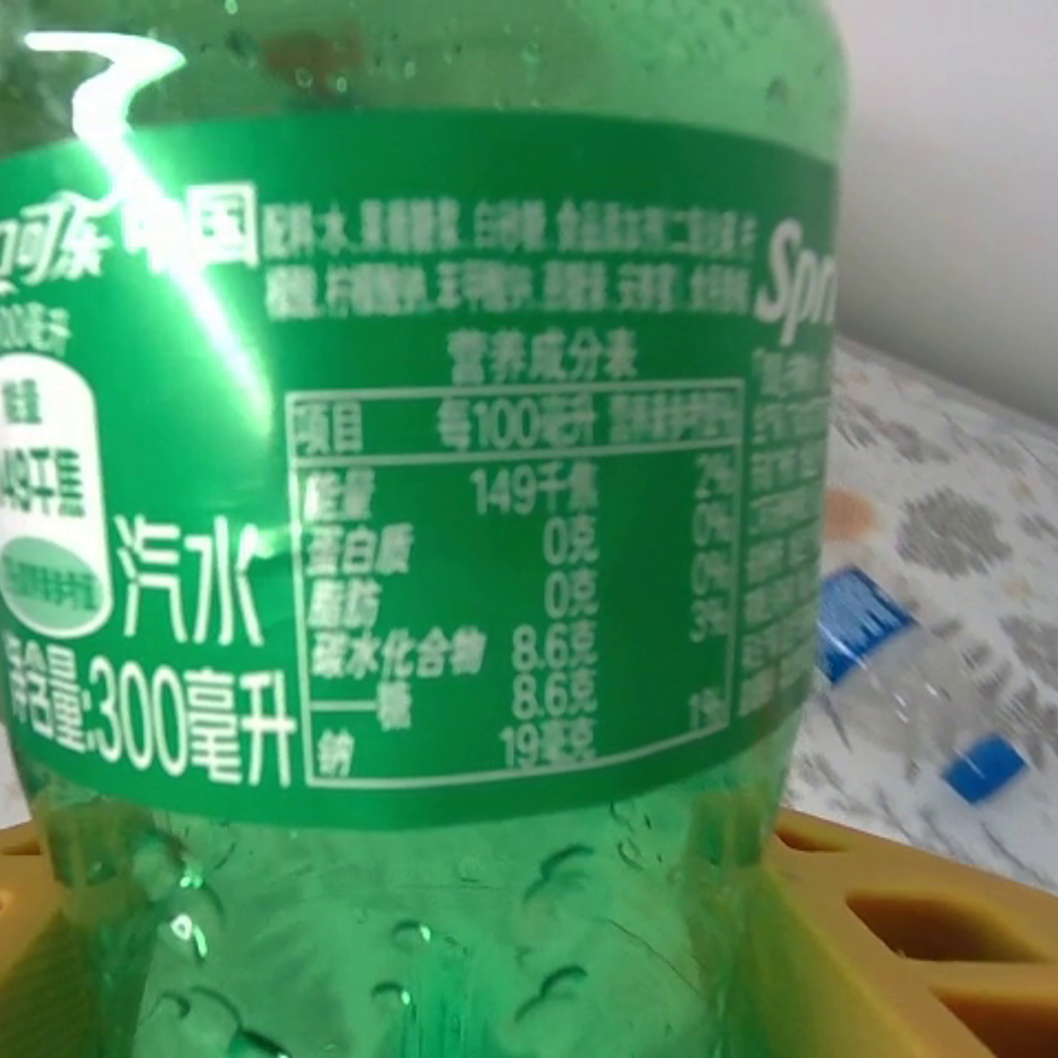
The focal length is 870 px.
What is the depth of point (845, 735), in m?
0.427
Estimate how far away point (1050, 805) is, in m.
0.390
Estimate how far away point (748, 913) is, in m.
0.075
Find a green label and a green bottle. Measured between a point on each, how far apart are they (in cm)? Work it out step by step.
Green label: at (395, 439), depth ~ 5.4 cm
Green bottle: at (389, 331), depth ~ 5.3 cm
Offset in the image plane ~ 0.7 cm
Depth offset = 5.4 - 5.3 = 0.1 cm
Total distance = sqrt(offset in the image plane**2 + depth offset**2) = sqrt(0.7**2 + 0.1**2) = 0.7 cm
